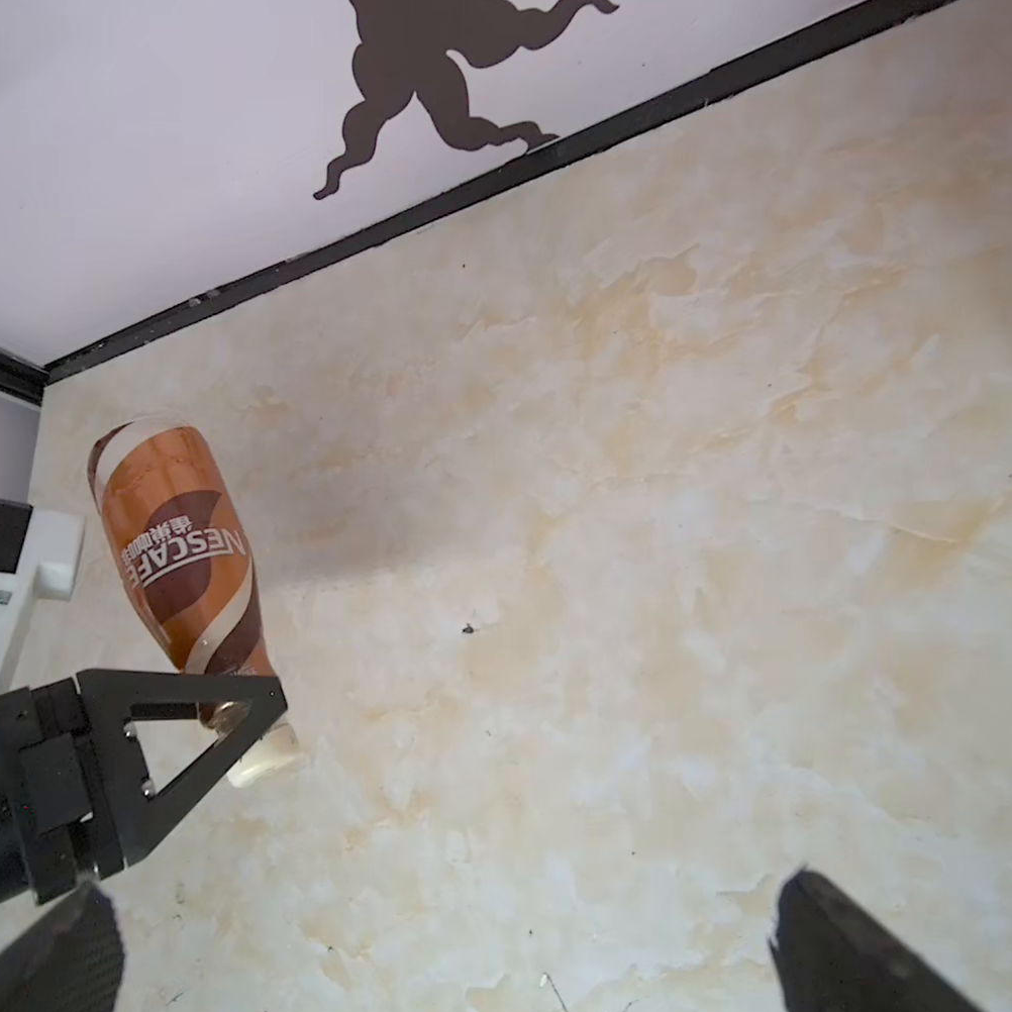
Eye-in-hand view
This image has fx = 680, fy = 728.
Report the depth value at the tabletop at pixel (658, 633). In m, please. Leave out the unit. 0.367
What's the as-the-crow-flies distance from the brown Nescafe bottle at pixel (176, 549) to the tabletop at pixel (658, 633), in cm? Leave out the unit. 24.7
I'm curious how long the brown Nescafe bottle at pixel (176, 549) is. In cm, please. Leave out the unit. 12.6
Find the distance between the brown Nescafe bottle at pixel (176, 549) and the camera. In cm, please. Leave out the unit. 30.3
